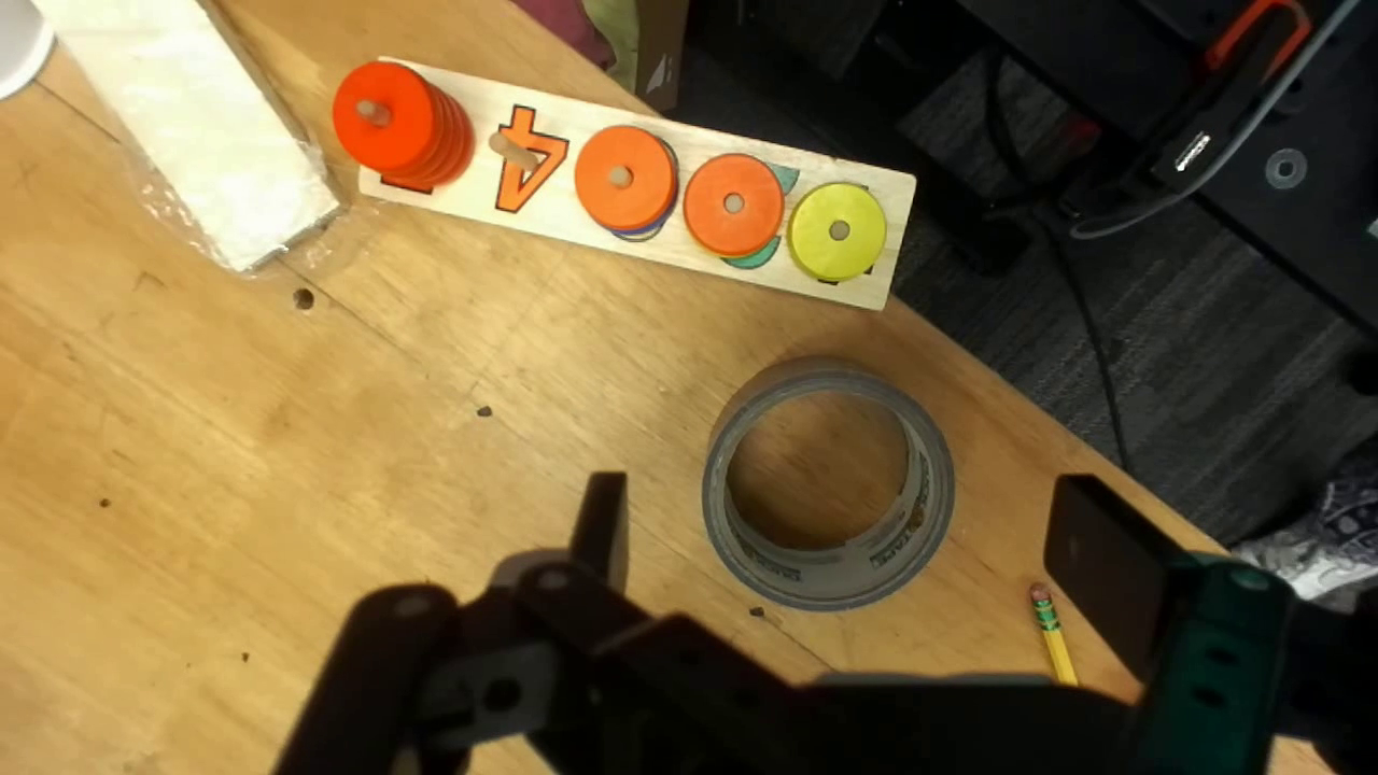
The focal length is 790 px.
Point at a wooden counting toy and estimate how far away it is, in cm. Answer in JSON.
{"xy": [609, 179], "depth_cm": 28.3}
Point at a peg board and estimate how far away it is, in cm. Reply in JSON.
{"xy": [572, 120], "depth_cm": 30.7}
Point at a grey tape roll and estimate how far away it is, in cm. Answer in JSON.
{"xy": [830, 579], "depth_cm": 30.6}
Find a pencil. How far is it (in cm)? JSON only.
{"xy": [1055, 652], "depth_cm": 33.4}
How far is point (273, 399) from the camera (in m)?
0.34
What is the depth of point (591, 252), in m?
0.33
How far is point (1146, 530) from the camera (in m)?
0.13
